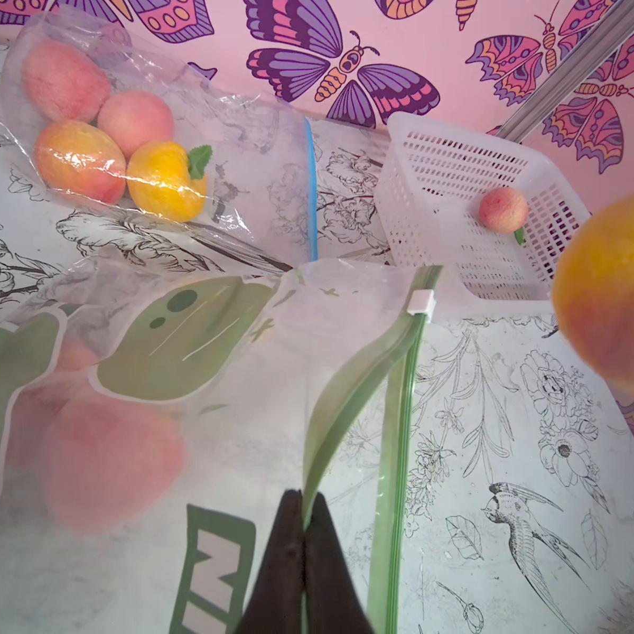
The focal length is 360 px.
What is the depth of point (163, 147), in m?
0.324
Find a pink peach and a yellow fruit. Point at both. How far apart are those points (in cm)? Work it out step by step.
Pink peach: pixel (66, 84), depth: about 31.2 cm
Yellow fruit: pixel (165, 192), depth: about 32.1 cm
Difference across the image: about 12.0 cm
Depth difference = 32.1 - 31.2 = 0.9 cm
Total distance = sqrt(difference across the image^2 + depth difference^2) = sqrt(12.0^2 + 0.9^2) = 12.0 cm
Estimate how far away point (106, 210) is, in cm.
33.2
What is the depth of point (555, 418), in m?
0.478
